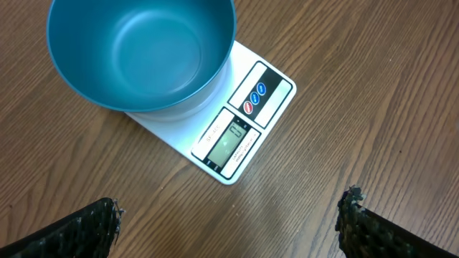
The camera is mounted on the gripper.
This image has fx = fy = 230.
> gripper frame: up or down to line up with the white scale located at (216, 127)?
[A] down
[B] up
[A]
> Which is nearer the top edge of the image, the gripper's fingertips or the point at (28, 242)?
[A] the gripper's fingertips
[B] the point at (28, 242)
[A]
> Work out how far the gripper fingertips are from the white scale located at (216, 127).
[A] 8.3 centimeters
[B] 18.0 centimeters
[B]
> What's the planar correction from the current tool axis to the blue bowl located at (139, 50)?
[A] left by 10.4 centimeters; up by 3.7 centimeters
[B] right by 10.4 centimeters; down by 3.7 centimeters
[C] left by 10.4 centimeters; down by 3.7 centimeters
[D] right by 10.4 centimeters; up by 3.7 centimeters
[A]
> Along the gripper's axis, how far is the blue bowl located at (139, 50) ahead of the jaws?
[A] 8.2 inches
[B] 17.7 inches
[A]
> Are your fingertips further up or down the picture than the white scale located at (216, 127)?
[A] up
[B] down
[B]
